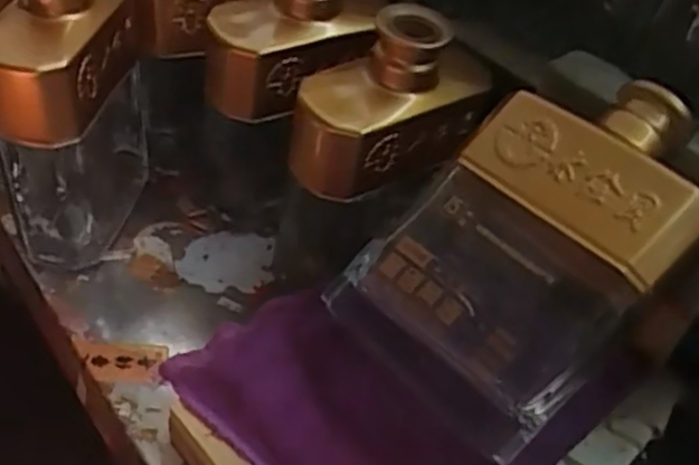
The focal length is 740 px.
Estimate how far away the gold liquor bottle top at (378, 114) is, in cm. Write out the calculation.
Edges: (302, 188), (459, 45)
Real span ≈ 11.1 cm
Apparent span = √((459 − 302)² + (188 − 45)²) = 212 px
Distance = focal length × real span / apparent span = 740 × 11.1 / 212 = 38.7 cm
